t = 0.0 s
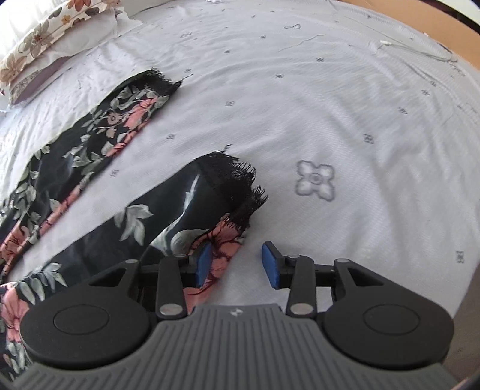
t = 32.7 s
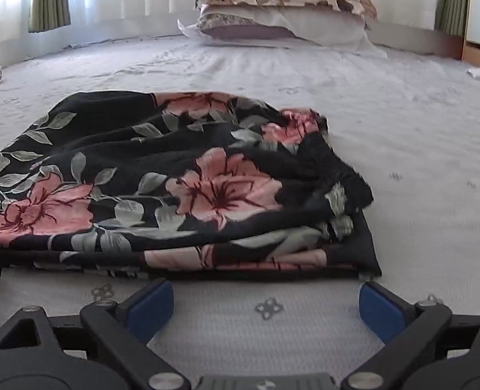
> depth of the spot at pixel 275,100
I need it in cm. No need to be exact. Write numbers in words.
forty-nine centimetres
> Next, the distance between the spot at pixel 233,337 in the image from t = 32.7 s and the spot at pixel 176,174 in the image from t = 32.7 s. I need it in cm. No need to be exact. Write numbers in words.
fourteen centimetres
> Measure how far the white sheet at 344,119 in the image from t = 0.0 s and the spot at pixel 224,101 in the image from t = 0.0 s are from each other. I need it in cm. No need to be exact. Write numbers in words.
fourteen centimetres
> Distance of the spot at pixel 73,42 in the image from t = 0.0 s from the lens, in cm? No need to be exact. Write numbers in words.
sixty-two centimetres
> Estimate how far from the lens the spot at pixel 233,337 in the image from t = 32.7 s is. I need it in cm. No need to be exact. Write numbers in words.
fourteen centimetres
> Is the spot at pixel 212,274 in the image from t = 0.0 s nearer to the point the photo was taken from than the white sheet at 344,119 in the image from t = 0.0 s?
yes
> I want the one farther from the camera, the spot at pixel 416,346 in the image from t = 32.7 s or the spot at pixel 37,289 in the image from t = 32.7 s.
the spot at pixel 37,289 in the image from t = 32.7 s
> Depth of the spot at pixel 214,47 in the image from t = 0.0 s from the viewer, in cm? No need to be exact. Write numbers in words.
thirty-seven centimetres
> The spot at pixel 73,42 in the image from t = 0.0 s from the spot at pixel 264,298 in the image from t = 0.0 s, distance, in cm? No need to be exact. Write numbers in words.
one hundred fifteen centimetres
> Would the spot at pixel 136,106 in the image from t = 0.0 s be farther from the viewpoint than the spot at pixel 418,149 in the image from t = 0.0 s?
yes
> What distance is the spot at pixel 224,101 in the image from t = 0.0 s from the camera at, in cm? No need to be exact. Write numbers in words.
twenty-six centimetres
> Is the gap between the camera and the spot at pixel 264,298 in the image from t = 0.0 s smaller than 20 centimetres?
yes
